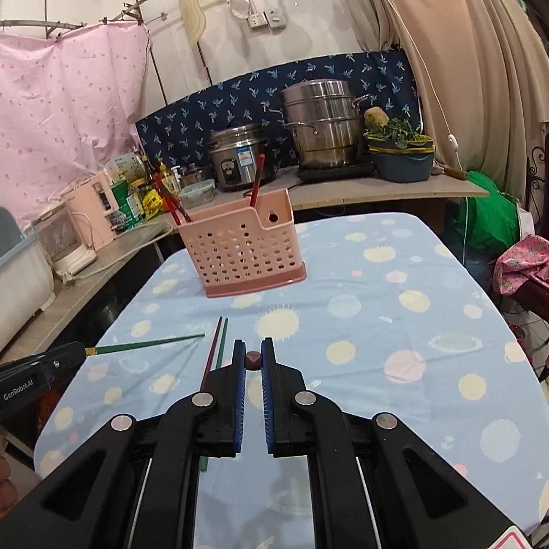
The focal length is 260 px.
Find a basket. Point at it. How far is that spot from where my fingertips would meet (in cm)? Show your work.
Where the fingertips would meet: at (256, 355), depth ≈ 12.9 cm
Basket: at (242, 248), depth ≈ 41.5 cm
Forward = object depth − fingertip depth = 41.5 − 12.9 = 28.6 cm
Right of the fingertips ≈ -2.0 cm
Down from the fingertips ≈ -9.2 cm
Total distance = √(forward² + right² + down²) = √(28.6² + (-2.0)² + (-9.2)²) = 30.1 cm
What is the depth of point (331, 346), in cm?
30.4
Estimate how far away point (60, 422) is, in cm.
28.6
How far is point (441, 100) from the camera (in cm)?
67.7
